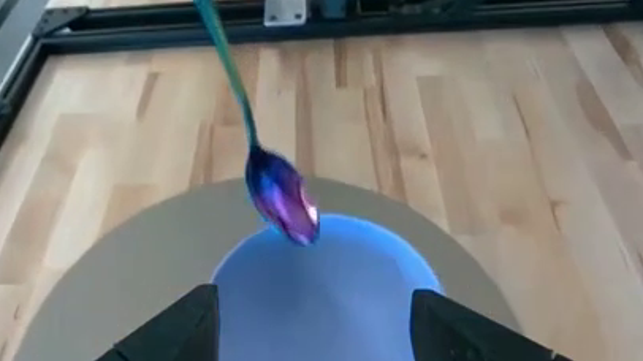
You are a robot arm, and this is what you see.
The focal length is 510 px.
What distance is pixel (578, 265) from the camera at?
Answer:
414 millimeters
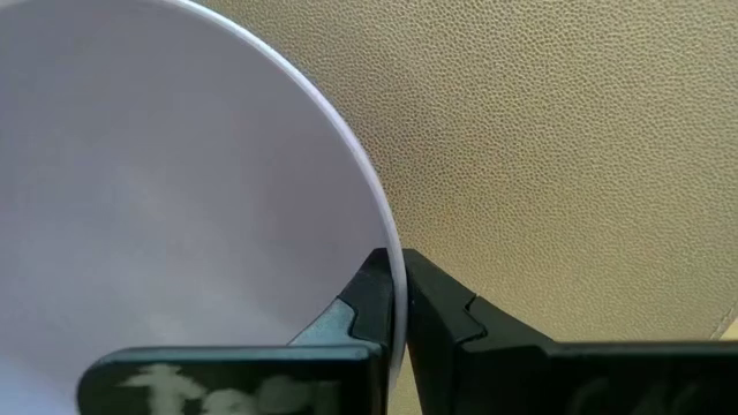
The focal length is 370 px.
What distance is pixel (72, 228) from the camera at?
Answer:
129 millimeters
